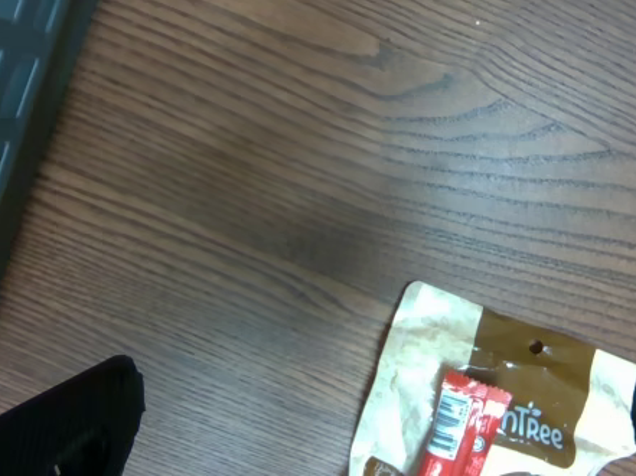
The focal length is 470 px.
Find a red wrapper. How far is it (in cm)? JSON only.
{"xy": [473, 403], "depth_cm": 23.0}
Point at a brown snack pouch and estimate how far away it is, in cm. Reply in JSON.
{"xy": [570, 382], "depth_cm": 25.6}
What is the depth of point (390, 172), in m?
0.245
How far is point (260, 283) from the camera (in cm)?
25.0
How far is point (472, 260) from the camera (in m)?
0.253
